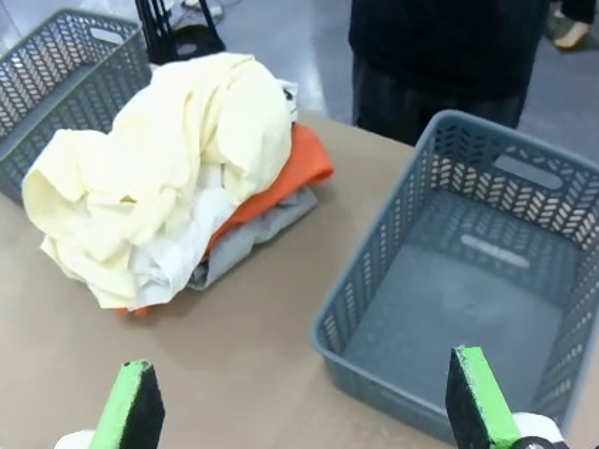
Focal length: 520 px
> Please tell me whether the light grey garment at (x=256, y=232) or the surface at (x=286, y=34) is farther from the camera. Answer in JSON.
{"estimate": "surface at (x=286, y=34)"}
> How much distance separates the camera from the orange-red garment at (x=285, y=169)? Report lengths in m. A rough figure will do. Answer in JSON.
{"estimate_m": 0.57}
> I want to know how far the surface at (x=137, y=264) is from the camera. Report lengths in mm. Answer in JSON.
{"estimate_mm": 511}
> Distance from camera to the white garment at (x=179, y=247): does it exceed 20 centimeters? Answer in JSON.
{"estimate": true}
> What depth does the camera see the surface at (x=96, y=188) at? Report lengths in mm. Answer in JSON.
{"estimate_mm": 505}
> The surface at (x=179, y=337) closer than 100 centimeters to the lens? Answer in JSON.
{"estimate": true}
